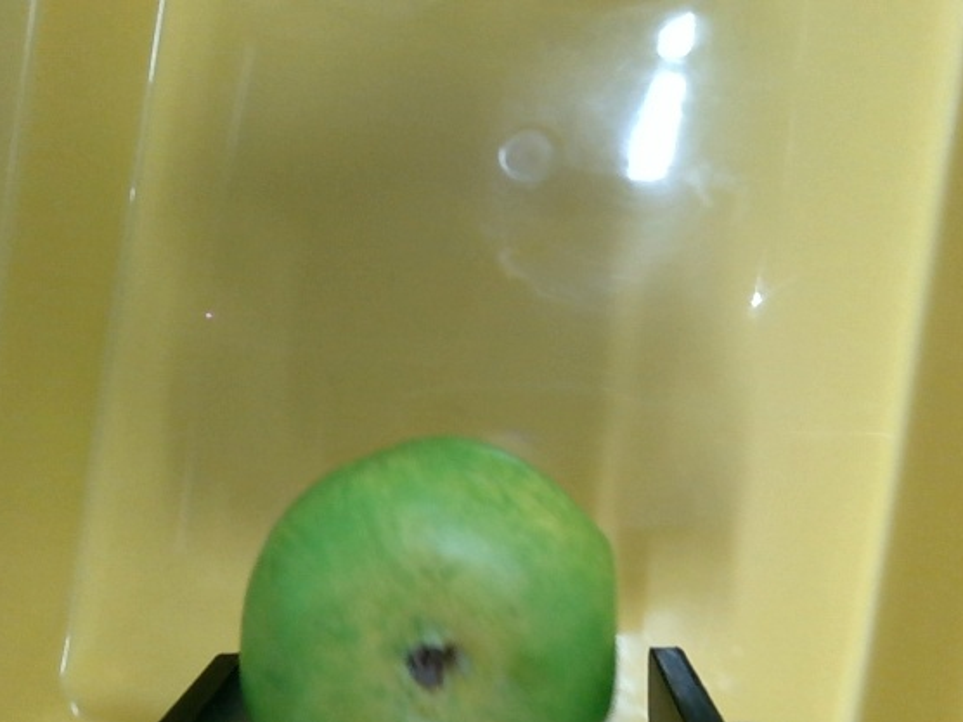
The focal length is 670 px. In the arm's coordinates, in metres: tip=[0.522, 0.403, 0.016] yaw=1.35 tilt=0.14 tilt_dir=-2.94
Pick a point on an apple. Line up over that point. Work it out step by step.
Apple: pixel (452, 721)
Spot straight below the gripper: (451, 662)
Error right in the image: about 0.006 m
Error up in the image: about 0.008 m (measured parallel to the ground, though from here the point appears below the landing spot)
Image right, in the arm's axes = (cos(yaw), sin(yaw)) = (cos(1.35), sin(1.35)) = (0.219, 0.976)
Image up, in the arm's axes = (-sin(yaw), cos(yaw)) = (-0.976, 0.219)
Move = error right * image right + error up * image up = 0.006 * (0.219, 0.976) + 0.008 * (-0.976, 0.219) = (-0.006, 0.008) m
Goal = tip + move = (0.522, 0.403) + (-0.006, 0.008) = (0.516, 0.411) m
Distance to move = sqrt((-0.006)^2 + 0.008^2) = 0.010 m
Lined up before moving (within 0.02 m)? 0.010 < 0.02, so yes
